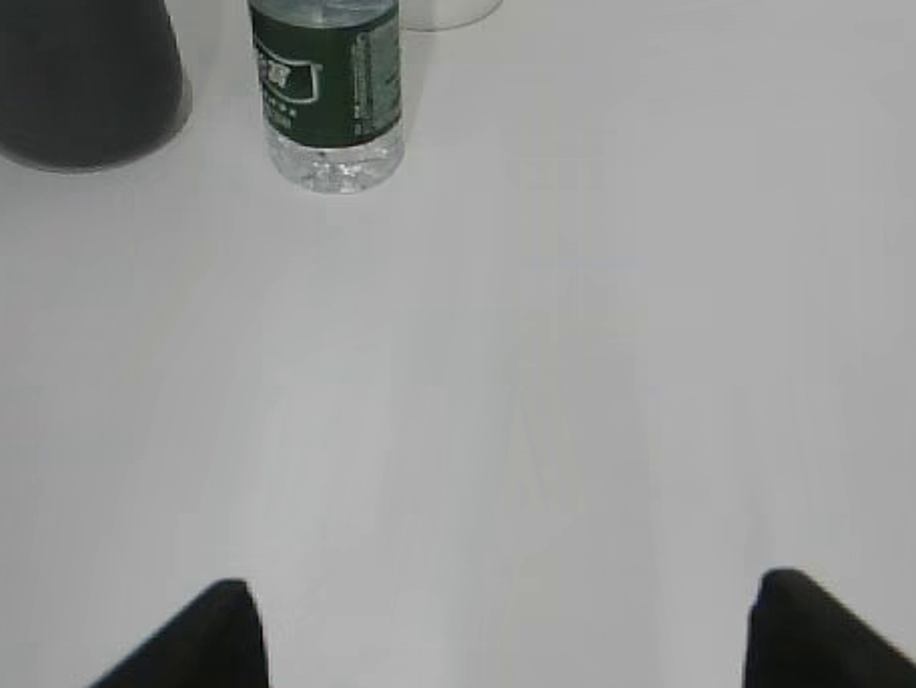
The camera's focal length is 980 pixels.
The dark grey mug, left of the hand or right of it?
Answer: Left.
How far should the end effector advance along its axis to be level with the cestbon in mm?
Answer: 293 mm.
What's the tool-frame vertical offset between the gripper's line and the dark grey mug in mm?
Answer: 43 mm up.
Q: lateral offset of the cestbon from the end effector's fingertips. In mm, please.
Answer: 64 mm to the left.
